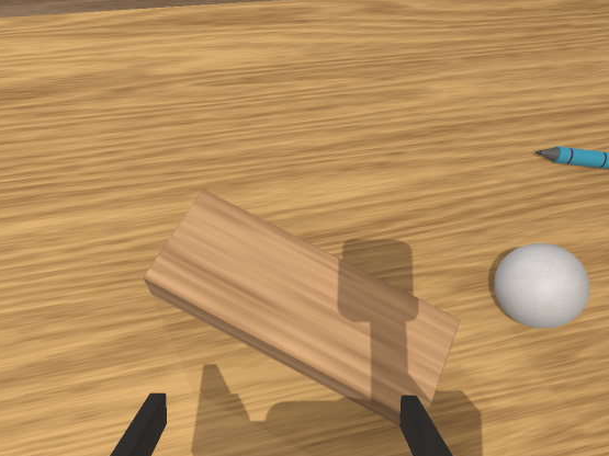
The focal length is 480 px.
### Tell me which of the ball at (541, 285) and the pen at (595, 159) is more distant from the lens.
The pen

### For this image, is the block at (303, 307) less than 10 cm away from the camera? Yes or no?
No

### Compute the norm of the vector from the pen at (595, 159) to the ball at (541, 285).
12.2 cm

